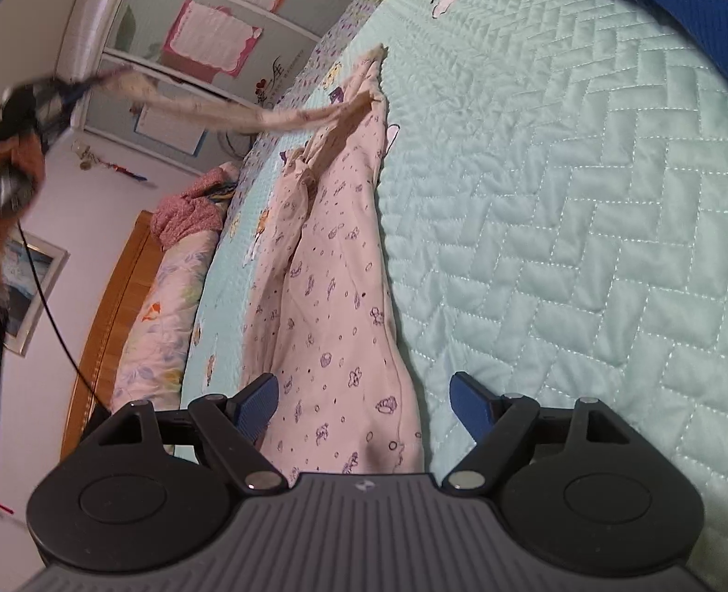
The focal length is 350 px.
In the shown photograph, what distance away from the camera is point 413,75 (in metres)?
0.300

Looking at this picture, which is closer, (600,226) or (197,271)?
(600,226)

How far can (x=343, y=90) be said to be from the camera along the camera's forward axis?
0.492 metres

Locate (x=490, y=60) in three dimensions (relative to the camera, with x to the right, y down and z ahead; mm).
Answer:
(93, -174, 200)

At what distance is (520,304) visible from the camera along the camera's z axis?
135mm

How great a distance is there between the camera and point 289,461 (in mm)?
239

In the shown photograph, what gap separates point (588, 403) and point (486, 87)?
8.26 inches

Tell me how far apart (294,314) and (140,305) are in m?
1.691

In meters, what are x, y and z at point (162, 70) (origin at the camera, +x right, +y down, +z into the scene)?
(-1.441, -1.612, 1.762)

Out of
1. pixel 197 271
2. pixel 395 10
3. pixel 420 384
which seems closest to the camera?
pixel 420 384

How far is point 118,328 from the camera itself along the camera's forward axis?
1441 millimetres

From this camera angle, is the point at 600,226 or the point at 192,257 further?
the point at 192,257

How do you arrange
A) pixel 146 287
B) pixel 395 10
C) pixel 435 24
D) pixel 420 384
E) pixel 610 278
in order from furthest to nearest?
1. pixel 146 287
2. pixel 395 10
3. pixel 435 24
4. pixel 420 384
5. pixel 610 278

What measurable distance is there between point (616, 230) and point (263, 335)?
0.350 m

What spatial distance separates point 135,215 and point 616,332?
2580 millimetres

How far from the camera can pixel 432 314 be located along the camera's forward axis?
180 millimetres

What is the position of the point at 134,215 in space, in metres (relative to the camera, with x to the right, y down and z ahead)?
(-1.593, -0.562, 1.971)

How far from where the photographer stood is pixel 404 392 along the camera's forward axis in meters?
0.169

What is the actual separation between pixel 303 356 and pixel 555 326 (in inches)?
8.08

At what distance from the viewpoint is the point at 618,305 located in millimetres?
96

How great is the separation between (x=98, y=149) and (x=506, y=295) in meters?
3.068

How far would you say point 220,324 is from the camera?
27.92 inches

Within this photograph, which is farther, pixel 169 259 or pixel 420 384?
pixel 169 259
